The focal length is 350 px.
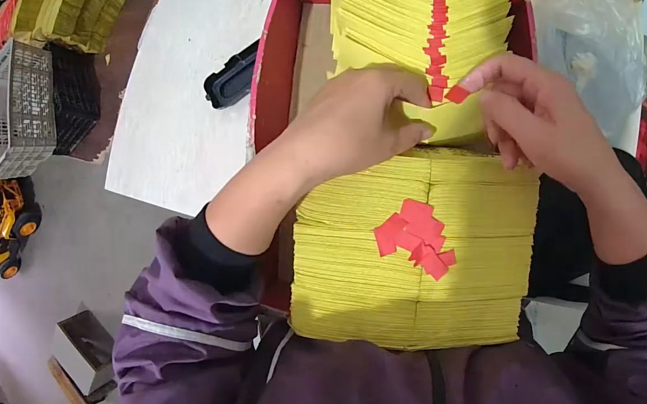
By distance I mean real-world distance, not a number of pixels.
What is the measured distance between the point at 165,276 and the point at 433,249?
0.716 feet

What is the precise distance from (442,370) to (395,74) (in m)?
0.230

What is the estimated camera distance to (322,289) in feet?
0.970

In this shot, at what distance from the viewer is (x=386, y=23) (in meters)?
0.288

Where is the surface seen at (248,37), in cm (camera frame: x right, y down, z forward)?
(-11.4, -23.2, 44.2)

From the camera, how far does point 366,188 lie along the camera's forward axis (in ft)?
0.950

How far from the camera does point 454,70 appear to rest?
0.286m

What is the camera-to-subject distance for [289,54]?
40.8 centimetres

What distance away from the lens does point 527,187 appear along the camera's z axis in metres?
0.266

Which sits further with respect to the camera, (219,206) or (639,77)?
(639,77)

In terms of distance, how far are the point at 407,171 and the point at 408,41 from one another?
12.3 cm

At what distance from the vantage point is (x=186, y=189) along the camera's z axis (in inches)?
18.26

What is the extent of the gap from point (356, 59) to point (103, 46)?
1635 mm

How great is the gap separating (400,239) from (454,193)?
6.1cm

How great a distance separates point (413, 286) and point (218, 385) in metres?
0.187

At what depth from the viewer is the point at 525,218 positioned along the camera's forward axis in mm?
268

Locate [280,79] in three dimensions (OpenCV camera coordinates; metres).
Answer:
(-0.055, -0.148, 0.399)

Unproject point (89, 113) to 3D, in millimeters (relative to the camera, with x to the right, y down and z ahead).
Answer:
(-1106, -417, 1293)

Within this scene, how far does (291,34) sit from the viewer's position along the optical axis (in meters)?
0.401
